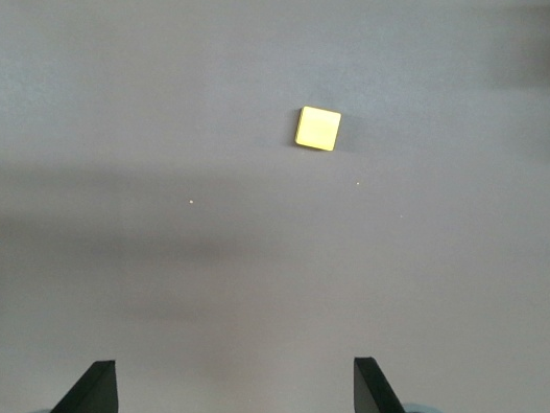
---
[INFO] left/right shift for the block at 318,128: 8.7cm to the right
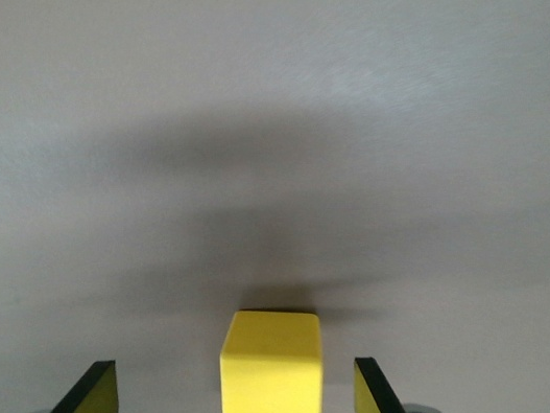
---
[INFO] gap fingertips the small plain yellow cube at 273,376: 4.4cm
